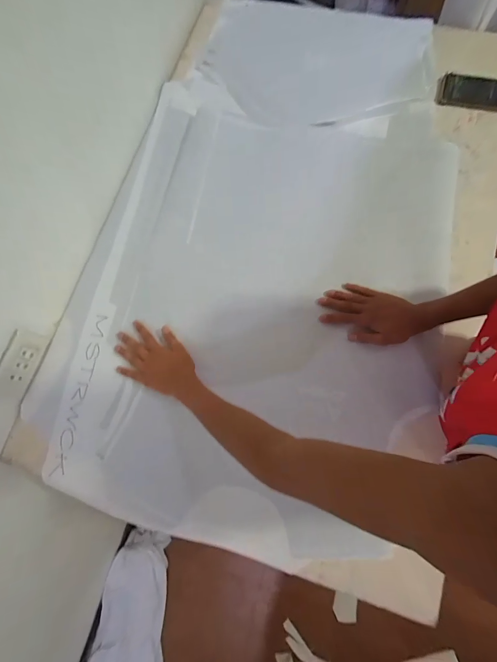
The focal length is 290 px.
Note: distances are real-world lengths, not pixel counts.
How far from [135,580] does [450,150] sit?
6.390 feet

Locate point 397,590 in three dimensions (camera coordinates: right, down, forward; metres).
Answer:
(0.226, 0.395, 0.419)

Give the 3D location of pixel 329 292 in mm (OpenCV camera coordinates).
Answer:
(159, -73, 569)

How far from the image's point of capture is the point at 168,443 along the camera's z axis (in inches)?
19.60

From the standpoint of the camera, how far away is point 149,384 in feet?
1.76

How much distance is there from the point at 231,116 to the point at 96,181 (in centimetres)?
34.2

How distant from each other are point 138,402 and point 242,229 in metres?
0.39

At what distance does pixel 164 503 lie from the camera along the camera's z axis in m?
0.47

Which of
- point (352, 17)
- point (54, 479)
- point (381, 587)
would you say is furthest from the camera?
point (352, 17)

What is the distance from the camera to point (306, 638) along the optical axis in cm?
111.5

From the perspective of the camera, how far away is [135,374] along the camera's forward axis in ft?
1.85

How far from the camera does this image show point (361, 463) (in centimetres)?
25.6

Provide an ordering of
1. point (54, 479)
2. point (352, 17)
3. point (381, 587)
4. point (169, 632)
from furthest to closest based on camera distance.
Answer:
point (169, 632) > point (352, 17) > point (54, 479) > point (381, 587)

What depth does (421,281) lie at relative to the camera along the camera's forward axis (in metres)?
0.55

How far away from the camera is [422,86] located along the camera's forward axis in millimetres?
676

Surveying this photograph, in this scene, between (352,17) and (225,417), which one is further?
(352,17)

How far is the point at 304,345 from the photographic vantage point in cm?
55.9

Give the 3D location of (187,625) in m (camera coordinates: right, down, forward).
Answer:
(-0.237, 1.173, 1.133)

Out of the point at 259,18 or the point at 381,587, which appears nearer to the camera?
the point at 381,587

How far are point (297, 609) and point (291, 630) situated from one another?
7.2 cm

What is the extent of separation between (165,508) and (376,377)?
0.42m

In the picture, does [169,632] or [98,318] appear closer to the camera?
[98,318]

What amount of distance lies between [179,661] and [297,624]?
48.0cm
